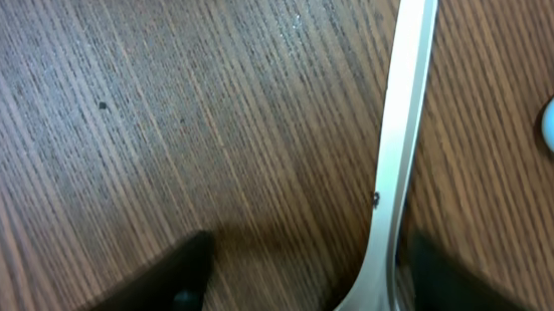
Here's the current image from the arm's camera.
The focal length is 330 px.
Prompt: I'm the arm. In my wrist camera, how far is the longer white spoon above or below where I'm pointing in metres?
Response: 0.015 m down

Prompt: the depth at the longer white spoon in metres?
Response: 0.098 m

Prompt: how far is the longer white spoon off the gripper centerline, left or right in metres?
Response: 0.019 m to the right

